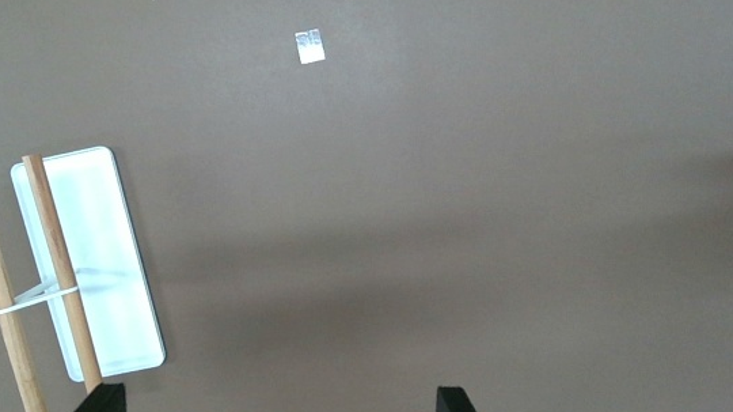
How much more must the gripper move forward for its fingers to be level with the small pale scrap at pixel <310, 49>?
Looks like 37.4 cm.
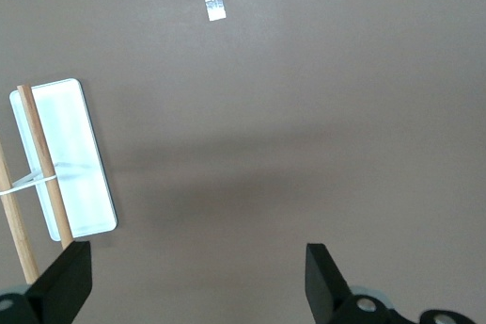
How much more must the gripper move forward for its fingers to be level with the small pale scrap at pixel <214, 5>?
Looks like 37.5 cm.
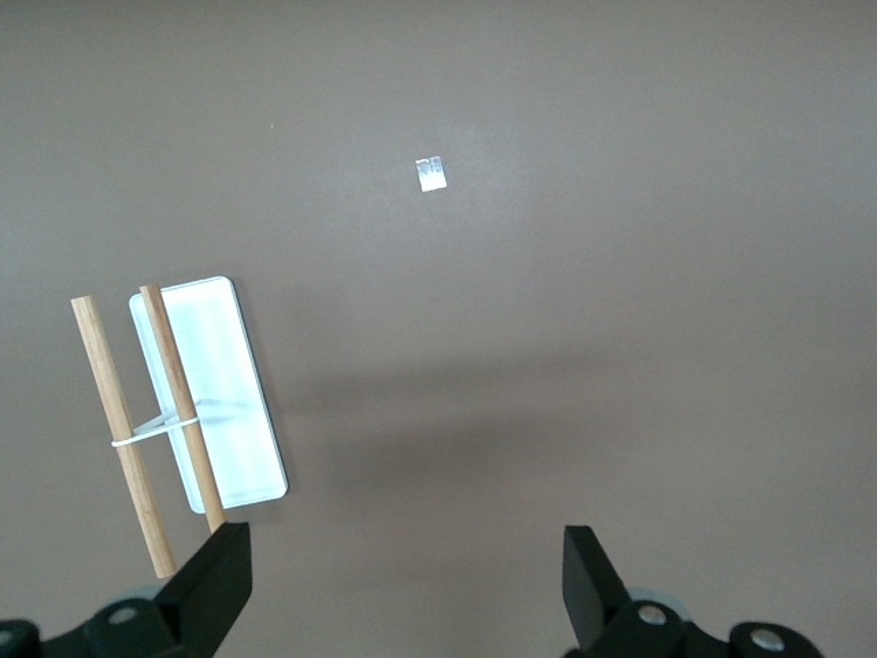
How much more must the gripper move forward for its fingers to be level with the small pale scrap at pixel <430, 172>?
Looks like 37.2 cm.
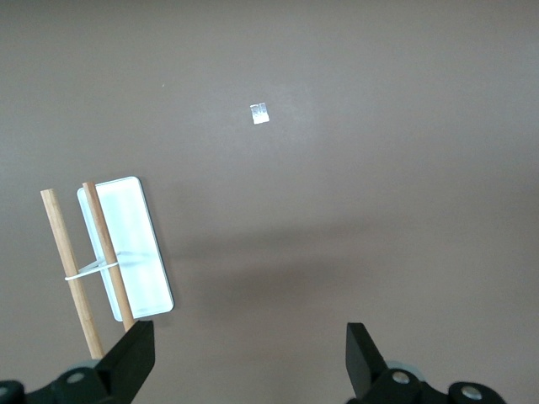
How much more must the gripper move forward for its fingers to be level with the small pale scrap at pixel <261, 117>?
Looks like 37.8 cm.
